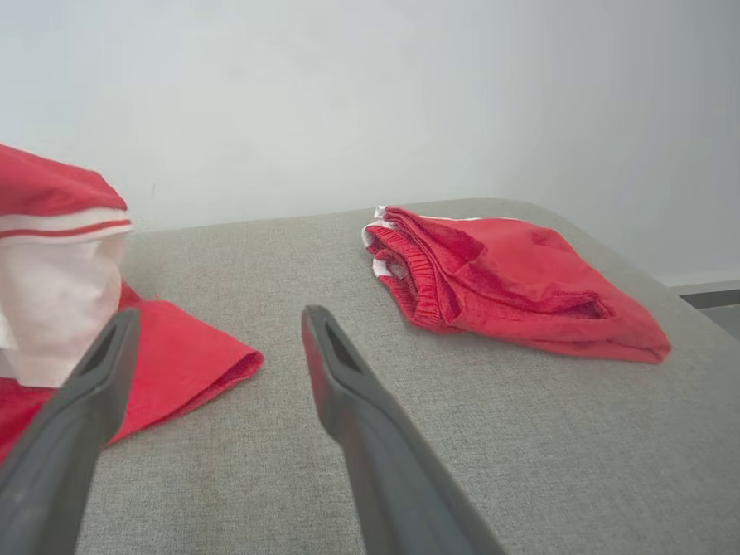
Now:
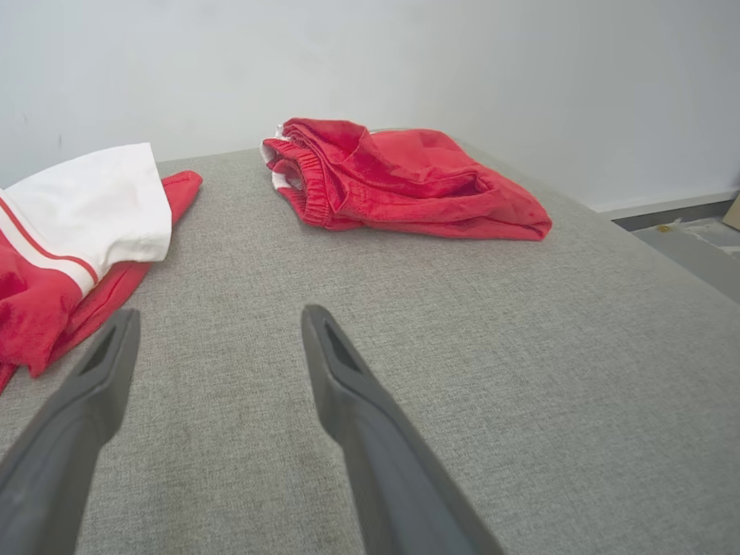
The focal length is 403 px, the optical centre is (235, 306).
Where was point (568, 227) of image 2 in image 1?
[686, 348]
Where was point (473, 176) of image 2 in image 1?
[593, 298]
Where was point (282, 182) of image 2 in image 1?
[383, 270]
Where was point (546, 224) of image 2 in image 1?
[665, 348]
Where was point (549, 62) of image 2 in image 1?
[658, 129]
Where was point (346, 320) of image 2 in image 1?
[459, 444]
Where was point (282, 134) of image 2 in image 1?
[384, 218]
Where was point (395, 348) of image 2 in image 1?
[510, 484]
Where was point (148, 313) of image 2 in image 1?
[260, 411]
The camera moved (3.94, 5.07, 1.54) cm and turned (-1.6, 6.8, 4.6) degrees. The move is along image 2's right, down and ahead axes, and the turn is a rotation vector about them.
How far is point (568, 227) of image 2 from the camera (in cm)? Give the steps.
Match in image 1: (686, 348)
Lens distortion: too large to triangulate
Depth ≈ 26.5 cm
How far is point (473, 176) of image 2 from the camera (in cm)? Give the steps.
Match in image 1: (593, 298)
Lens distortion: too large to triangulate
Depth ≈ 24.2 cm
